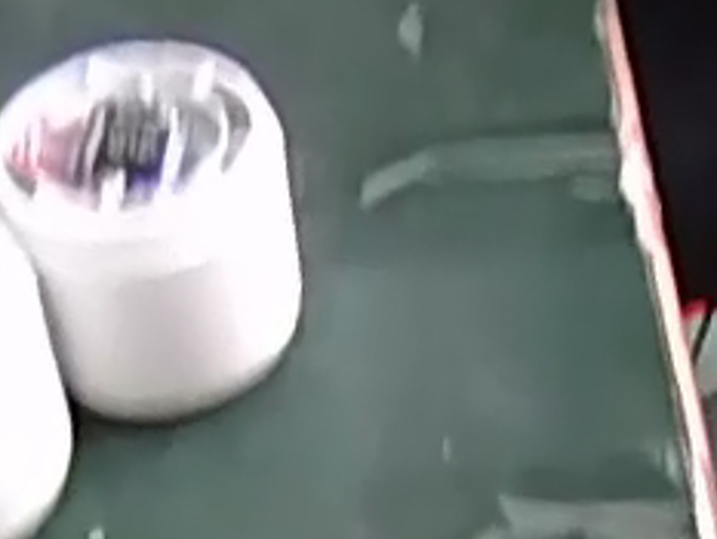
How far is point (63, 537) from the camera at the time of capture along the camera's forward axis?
342 millimetres

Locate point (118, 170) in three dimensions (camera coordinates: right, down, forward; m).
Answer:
(-0.046, -0.019, 0.340)

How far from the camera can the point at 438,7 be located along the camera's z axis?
1.473ft

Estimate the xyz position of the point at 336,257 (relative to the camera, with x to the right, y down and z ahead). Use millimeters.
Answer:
(-5, -3, 387)

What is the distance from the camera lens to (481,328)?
37.1cm

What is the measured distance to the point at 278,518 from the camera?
0.339 metres

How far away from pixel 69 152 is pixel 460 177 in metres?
0.096

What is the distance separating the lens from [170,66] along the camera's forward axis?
0.360 meters

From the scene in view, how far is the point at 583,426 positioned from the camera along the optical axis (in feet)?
1.143

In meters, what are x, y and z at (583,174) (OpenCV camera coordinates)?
(0.050, -0.021, 0.405)

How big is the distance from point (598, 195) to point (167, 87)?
0.102 m

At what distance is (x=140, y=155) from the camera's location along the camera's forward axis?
1.133 feet

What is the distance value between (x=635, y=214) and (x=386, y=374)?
0.071 m

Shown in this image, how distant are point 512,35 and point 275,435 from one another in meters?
0.133

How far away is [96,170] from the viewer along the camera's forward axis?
1.126 ft

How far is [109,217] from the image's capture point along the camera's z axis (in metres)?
0.330

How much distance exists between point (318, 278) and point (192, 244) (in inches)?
2.29
